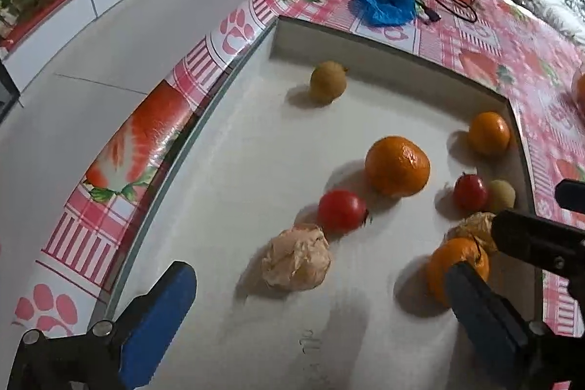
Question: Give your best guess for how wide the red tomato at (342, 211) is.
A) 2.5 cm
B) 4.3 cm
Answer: A

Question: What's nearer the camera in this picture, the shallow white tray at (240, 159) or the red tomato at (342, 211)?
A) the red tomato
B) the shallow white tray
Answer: A

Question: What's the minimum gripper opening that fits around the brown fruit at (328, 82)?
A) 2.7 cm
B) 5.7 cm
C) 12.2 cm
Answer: A

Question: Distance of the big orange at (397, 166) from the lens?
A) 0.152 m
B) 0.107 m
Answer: A

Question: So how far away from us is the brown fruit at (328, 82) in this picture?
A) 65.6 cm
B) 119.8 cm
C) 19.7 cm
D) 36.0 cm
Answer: C

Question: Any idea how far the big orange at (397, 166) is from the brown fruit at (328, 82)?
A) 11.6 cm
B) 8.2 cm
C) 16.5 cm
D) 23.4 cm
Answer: B

